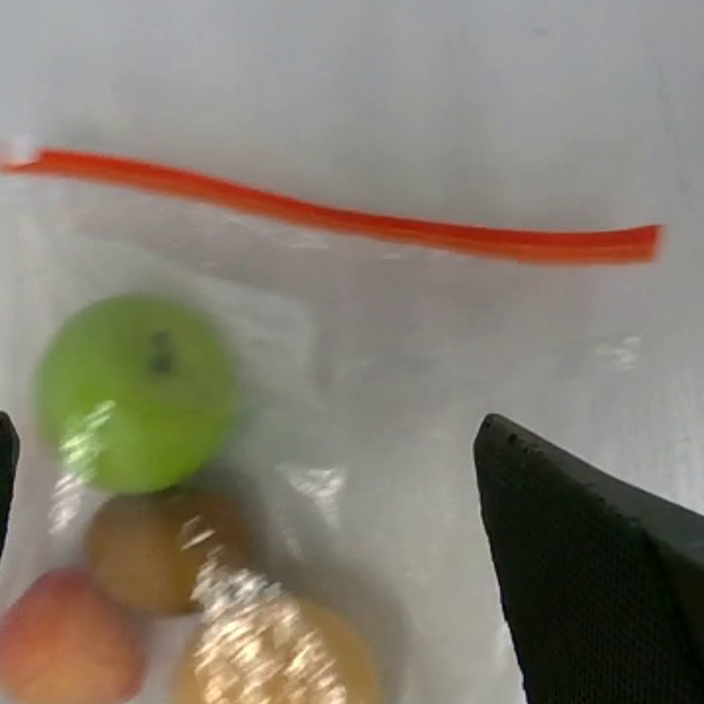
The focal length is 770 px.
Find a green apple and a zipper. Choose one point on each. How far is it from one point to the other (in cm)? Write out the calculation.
Green apple: at (138, 389), depth: about 35.6 cm
Zipper: at (334, 218), depth: about 33.7 cm
Gap in the image plane: about 11.6 cm
Depth gap = 35.6 - 33.7 = 1.9 cm
Total distance = sqrt(gap in the image plane^2 + depth gap^2) = sqrt(11.6^2 + 1.9^2) = 11.8 cm
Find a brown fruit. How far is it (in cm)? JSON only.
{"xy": [148, 546], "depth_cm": 34.8}
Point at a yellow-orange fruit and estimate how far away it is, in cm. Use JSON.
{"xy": [275, 695], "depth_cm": 32.2}
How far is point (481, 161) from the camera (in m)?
0.32
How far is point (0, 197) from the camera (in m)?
0.41
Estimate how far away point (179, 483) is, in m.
0.35
